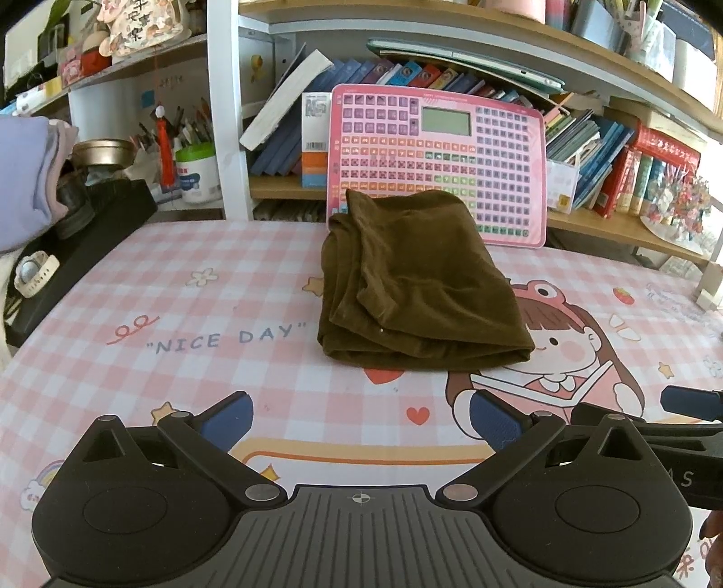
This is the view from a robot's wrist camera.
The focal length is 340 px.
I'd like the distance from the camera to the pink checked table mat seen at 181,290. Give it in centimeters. 33.7 cm.
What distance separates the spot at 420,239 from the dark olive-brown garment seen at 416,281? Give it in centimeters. 5.1 cm.
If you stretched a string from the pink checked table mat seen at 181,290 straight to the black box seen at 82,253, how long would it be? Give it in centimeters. 20.1 cm.
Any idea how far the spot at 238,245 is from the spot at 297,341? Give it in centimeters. 20.2 cm.
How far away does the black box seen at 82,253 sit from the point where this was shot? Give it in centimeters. 34.9 cm.
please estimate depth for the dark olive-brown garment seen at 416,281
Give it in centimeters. 28.4 cm.
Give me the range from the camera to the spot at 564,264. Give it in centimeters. 41.4 cm.
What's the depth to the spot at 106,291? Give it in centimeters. 33.2 cm.
